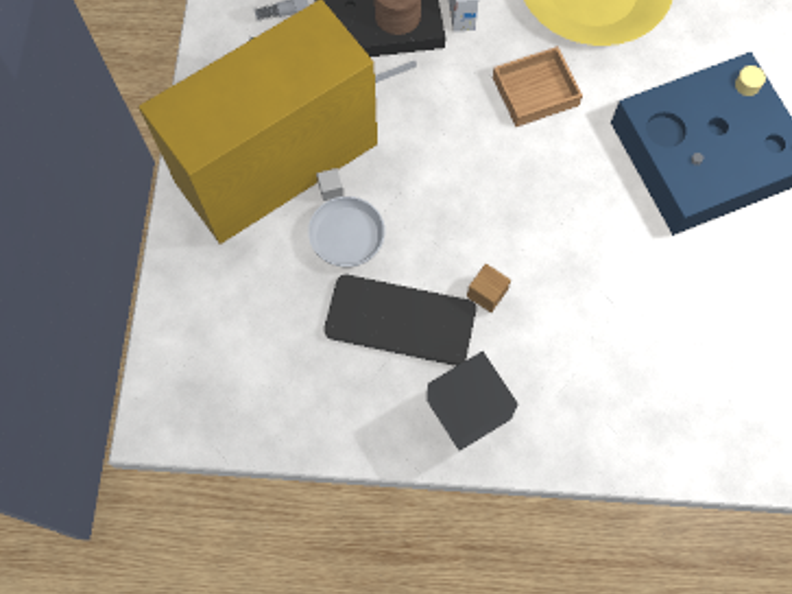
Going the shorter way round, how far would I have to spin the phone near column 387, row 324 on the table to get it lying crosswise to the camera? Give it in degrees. about 13°
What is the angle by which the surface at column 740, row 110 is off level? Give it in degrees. about 0°
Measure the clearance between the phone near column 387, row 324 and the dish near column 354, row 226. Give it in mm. about 7 mm
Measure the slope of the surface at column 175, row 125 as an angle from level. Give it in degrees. about 0°
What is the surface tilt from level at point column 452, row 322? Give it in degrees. about 0°
